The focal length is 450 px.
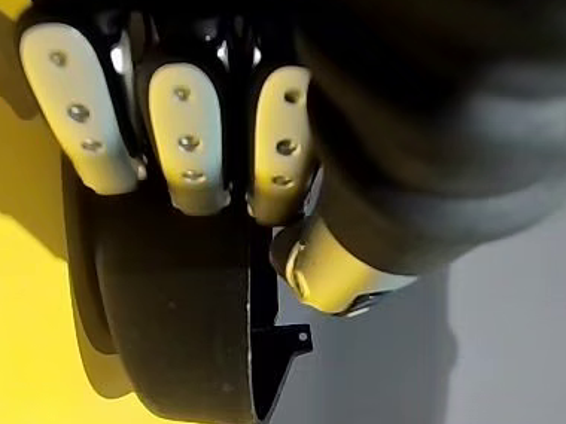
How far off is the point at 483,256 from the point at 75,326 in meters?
0.63

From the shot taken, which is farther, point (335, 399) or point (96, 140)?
point (335, 399)

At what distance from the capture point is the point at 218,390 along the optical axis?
150 mm

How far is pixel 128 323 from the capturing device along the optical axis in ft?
0.44

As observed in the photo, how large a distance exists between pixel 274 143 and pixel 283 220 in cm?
2.9

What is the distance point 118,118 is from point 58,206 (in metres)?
0.04

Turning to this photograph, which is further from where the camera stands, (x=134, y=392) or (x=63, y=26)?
(x=134, y=392)

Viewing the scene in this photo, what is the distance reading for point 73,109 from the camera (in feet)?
0.31

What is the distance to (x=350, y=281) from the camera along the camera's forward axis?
10.9 cm

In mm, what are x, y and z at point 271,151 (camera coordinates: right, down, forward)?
(-3, -13, 100)

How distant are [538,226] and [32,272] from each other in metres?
0.69

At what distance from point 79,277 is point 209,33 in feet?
0.28

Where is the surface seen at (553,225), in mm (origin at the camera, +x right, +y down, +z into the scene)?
(383, 22, 663)

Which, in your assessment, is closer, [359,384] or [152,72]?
[152,72]

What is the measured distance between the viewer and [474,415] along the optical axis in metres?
0.63

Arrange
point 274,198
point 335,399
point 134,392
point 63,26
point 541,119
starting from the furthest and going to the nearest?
point 335,399 > point 134,392 > point 274,198 > point 63,26 > point 541,119

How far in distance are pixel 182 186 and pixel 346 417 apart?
608mm

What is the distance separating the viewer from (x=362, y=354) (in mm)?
636

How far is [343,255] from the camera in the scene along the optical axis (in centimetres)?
10.3

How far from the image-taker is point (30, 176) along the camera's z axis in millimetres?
112

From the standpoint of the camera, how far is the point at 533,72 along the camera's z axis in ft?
0.16

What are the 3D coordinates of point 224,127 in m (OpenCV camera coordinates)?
(-0.013, -0.018, 0.100)

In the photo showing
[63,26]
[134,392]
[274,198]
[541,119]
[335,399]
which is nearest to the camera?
[541,119]
